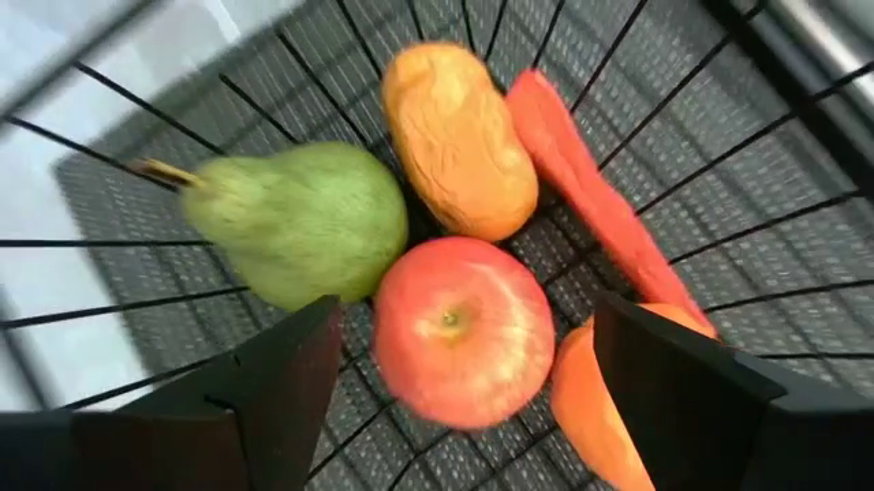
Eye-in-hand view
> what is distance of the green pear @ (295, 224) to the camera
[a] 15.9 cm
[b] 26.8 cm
[a]
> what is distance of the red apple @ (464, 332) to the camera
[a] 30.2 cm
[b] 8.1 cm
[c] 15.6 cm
[c]
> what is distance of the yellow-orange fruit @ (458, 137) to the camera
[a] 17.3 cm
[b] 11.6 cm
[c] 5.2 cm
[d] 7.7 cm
[a]
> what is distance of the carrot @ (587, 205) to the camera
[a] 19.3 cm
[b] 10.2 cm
[a]
